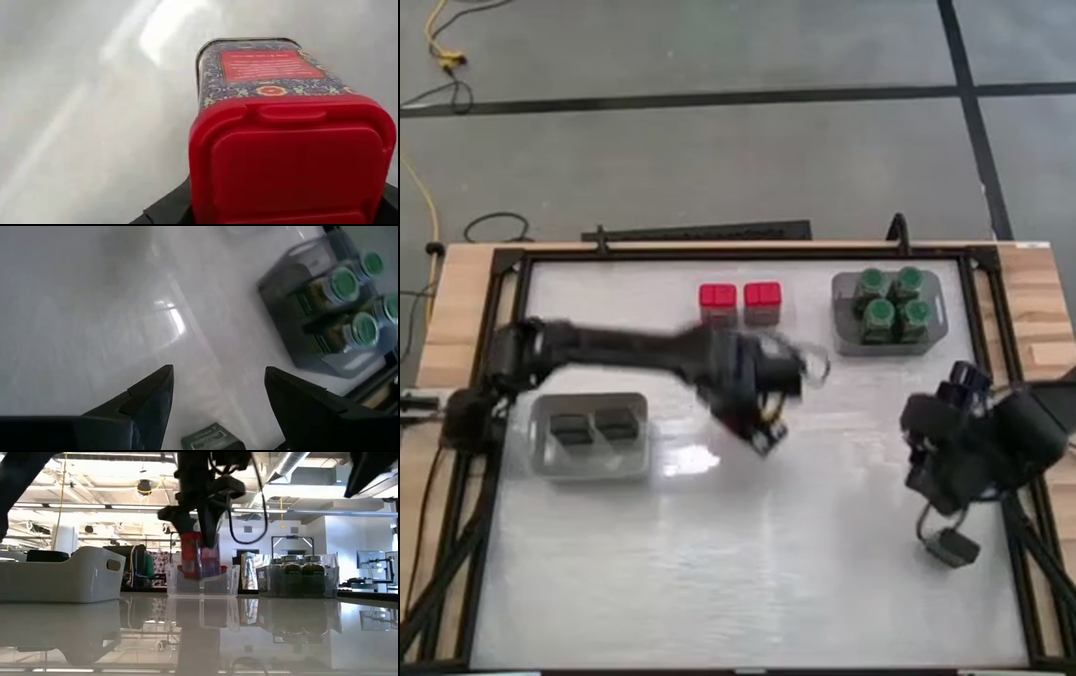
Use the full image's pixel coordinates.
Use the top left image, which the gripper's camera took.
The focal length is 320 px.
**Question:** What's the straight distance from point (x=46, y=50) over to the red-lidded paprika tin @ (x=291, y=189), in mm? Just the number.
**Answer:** 168

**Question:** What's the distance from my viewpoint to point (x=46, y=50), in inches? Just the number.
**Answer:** 7.6

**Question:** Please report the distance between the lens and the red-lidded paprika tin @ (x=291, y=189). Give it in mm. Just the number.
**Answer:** 70

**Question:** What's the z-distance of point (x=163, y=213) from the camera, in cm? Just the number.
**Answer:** 7.6

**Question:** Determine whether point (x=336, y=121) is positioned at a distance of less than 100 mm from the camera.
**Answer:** Yes

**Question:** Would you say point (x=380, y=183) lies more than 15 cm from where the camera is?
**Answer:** No

